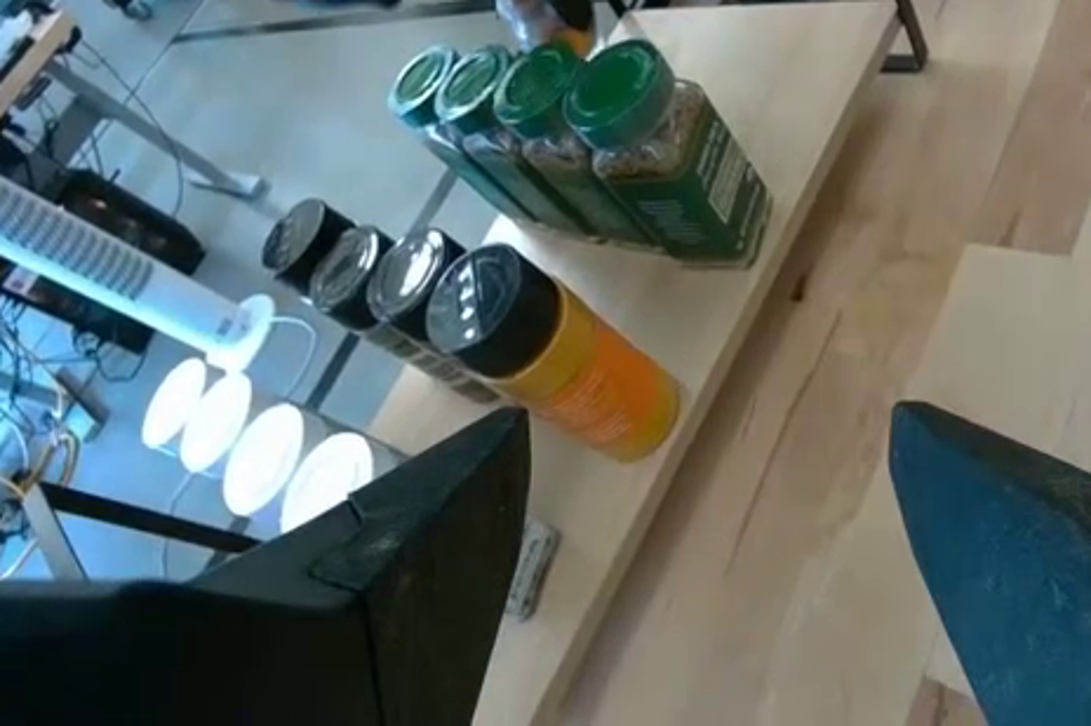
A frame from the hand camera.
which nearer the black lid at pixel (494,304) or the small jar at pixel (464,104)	black lid
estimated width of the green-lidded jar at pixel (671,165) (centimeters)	5.2
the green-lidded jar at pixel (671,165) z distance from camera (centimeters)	29.7
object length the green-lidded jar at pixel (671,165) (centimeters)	11.2
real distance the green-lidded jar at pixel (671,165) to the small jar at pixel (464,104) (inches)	4.3
